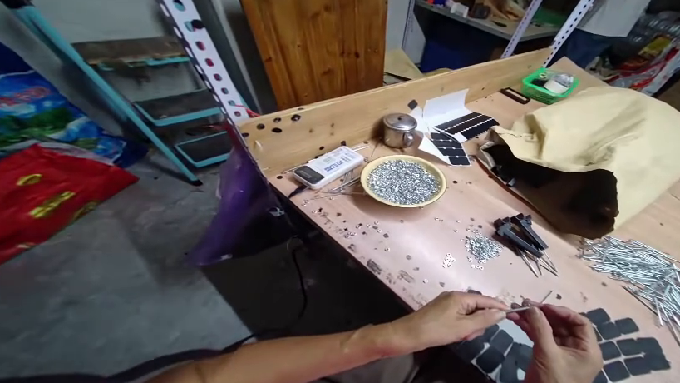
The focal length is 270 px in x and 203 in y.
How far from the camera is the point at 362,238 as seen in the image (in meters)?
0.509

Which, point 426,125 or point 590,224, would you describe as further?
point 426,125

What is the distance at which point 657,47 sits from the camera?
1646 mm

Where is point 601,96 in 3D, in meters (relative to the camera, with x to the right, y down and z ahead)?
(0.757, -0.375, 0.599)

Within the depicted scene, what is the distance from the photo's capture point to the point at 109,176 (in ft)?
4.604

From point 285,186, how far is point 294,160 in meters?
0.080

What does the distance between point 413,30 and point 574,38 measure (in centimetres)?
108.1

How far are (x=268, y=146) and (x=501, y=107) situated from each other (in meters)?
0.789

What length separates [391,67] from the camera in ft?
5.532

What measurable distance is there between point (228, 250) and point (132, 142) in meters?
1.163

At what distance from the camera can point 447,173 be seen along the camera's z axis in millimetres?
601

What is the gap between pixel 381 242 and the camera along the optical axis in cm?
49.8

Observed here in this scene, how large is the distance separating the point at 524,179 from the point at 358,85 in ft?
4.082

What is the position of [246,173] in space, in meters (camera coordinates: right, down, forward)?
(-0.176, -0.049, 0.612)

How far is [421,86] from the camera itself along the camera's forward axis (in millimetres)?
619

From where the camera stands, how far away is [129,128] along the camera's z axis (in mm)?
1683

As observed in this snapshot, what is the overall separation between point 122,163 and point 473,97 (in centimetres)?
165.4

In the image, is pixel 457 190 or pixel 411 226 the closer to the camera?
pixel 411 226

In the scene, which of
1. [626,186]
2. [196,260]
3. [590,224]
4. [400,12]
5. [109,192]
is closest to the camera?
[626,186]

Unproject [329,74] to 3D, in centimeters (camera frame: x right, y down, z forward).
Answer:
(-4.6, -77.2, 136.8)

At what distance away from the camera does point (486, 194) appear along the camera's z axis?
21.90 inches

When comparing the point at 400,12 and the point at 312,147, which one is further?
the point at 400,12

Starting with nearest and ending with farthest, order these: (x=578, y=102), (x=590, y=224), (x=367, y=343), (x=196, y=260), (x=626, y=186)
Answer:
(x=367, y=343) < (x=626, y=186) < (x=590, y=224) < (x=578, y=102) < (x=196, y=260)
